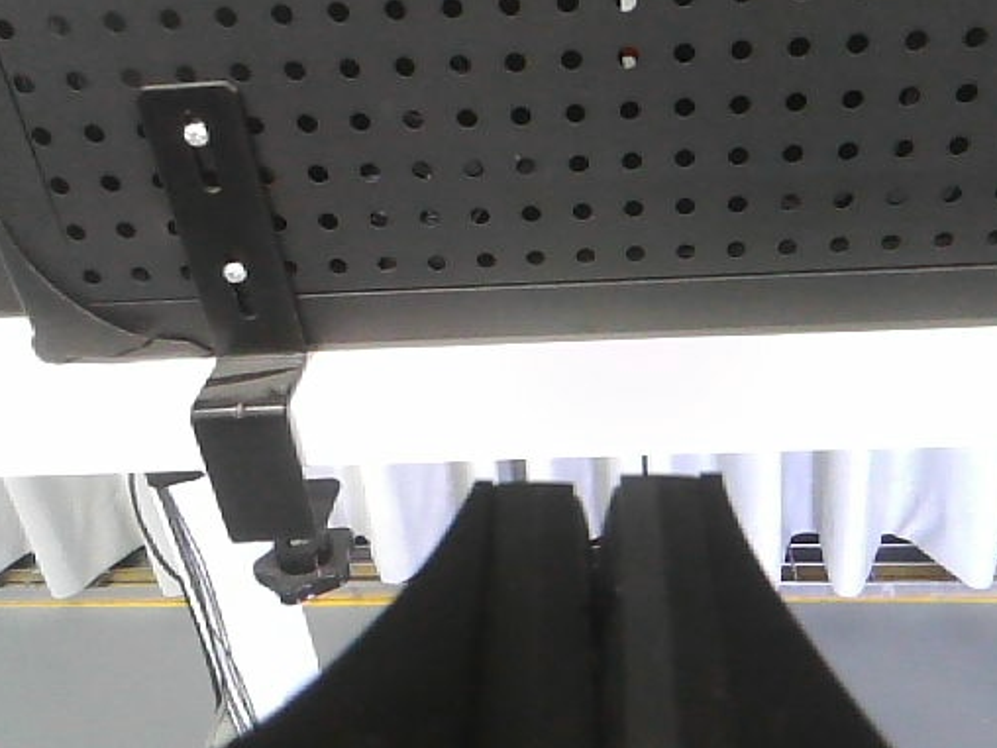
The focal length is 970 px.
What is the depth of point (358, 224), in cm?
30.0
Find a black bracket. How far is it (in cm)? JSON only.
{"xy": [195, 122], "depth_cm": 28.2}
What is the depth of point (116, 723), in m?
1.187
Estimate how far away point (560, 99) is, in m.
0.277
